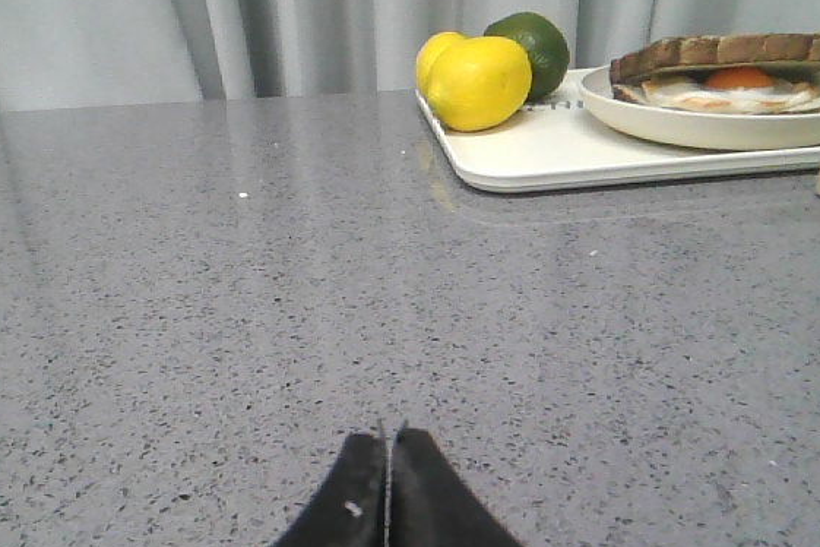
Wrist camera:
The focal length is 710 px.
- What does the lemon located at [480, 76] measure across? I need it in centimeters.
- 7.3cm
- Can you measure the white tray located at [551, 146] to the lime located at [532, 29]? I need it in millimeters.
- 132mm
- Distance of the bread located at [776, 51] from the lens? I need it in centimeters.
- 47.3cm
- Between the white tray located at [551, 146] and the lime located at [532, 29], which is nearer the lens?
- the white tray
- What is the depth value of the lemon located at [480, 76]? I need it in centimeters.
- 49.3cm
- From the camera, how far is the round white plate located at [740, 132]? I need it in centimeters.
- 42.6cm
